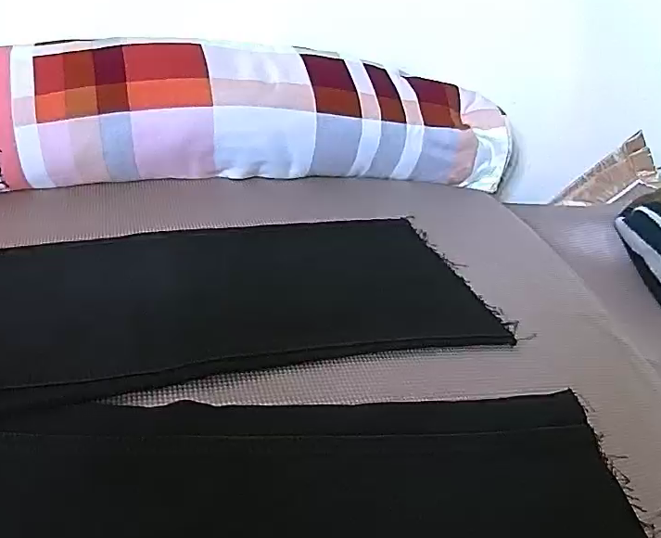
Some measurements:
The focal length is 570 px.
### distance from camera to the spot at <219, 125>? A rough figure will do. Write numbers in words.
Fifty centimetres

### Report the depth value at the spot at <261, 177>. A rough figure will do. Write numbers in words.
Fifty-seven centimetres

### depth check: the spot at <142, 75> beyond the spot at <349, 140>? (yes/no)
No

